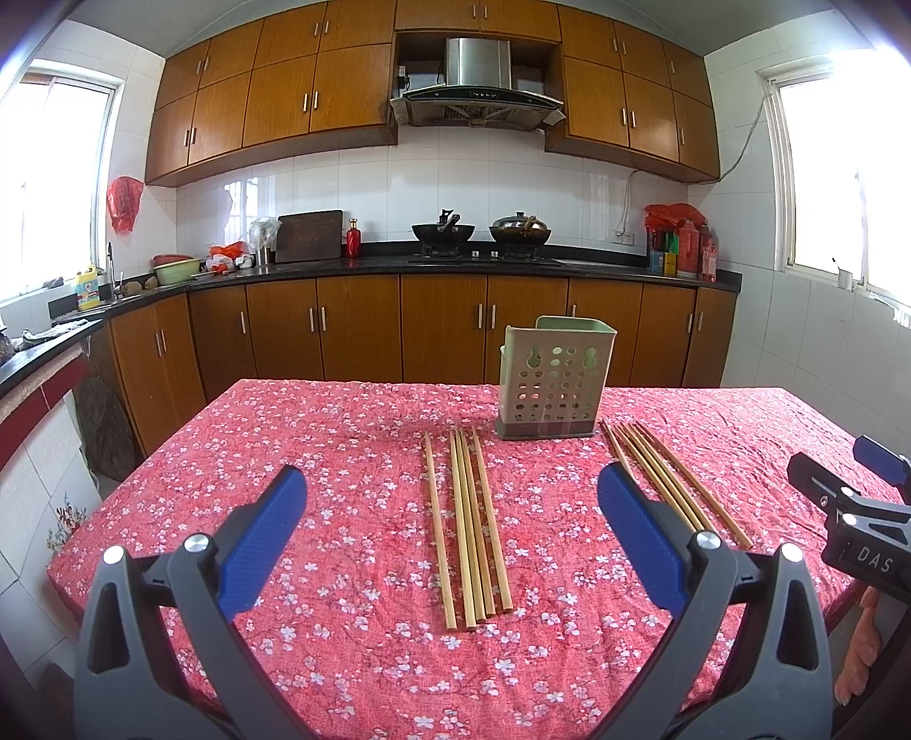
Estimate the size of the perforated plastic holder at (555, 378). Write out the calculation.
Real size ≈ 15.6 cm
Edge pixels: (552, 438), (560, 316)
Size in the image = √((560 − 552)² + (438 − 316)²) = 122 px
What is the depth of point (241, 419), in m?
0.440
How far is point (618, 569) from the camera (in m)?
0.231
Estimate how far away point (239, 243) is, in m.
1.812
